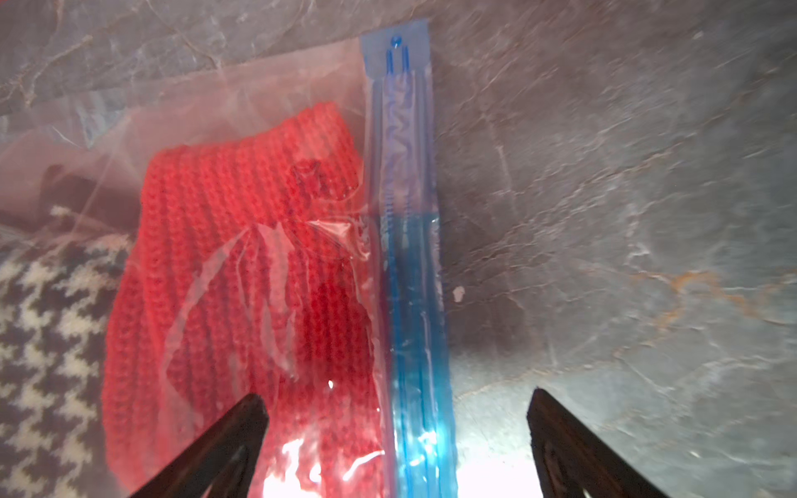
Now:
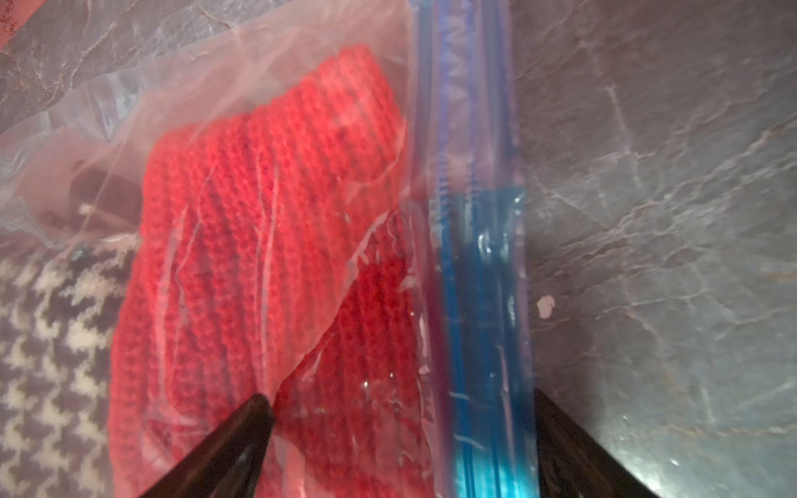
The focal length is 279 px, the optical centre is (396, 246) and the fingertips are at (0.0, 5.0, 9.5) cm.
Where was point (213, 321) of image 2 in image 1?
[200, 307]
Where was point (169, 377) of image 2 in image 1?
[159, 355]
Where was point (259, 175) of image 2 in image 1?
[244, 191]
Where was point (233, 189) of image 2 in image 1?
[222, 201]
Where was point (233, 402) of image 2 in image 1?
[215, 374]
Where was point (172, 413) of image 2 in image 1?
[161, 385]
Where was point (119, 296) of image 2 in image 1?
[111, 288]
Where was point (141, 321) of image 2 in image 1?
[133, 309]
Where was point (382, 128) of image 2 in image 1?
[345, 165]
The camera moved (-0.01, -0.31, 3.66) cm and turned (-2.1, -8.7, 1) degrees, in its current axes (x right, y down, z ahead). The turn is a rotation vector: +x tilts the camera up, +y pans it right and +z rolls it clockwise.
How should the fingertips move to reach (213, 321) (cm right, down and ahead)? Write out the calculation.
In image 1: (200, 307)
Lens distortion: small
With the camera's turn undone = (200, 307) rotated by (2.1, 8.7, -1) degrees = (260, 294)
Shift in x = 260 − 213 = 47 px
Pixels from centre = 260 − 396 = -136 px
Depth = (focal length × move right − pixels from centre × move ahead) ÷ shift = (279 × (-0.01) − (-136) × 3.66) ÷ 47 = (-2.79 − (-497.76)) ÷ 47 = 494.97 ÷ 47 = 10.5 cm
Right of the camera = (x − centre x) × depth ÷ focal length = (213 − 396) × 10.5 ÷ 279 = -6.9 cm
Down from the camera = (y − centre y) × depth ÷ focal length = (321 − 246) × 10.5 ÷ 279 = 2.8 cm
From the fingertips = (right, down, depth) − fingertips = (-6.9, 2.8, 10.5) − (0.0, 5.0, 9.5) = (-6.9, -2.2, 1.0) cm
Would the fingertips close on that exact spot? no
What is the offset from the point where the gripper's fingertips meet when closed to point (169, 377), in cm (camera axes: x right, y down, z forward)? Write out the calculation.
In image 1: (159, 355)
Lens distortion: small
With the camera's turn undone = (159, 355) rotated by (2.1, 8.7, -1) degrees = (228, 336)
Shift in x = 228 − 169 = 59 px
Pixels from centre = 228 − 396 = -168 px
Depth = (focal length × move right − pixels from centre × move ahead) ÷ shift = (279 × (-0.01) − (-168) × 3.66) ÷ 59 = (-2.79 − (-614.88)) ÷ 59 = 612.09 ÷ 59 = 10.4 cm
Right of the camera ≈ -8.5 cm
Down from the camera ≈ 4.6 cm
From the fingertips = (right, down, depth) − fingertips = (-8.5, 4.6, 10.4) − (0.0, 5.0, 9.5) = (-8.5, -0.4, 0.9) cm
Would the fingertips close on that exact spot? no
